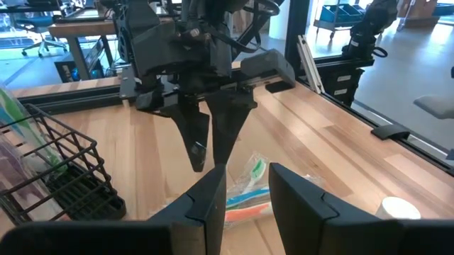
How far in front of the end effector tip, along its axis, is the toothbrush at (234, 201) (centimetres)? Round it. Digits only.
13
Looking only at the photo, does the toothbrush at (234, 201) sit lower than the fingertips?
yes
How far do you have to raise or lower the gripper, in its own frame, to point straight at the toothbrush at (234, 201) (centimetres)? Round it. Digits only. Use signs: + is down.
11
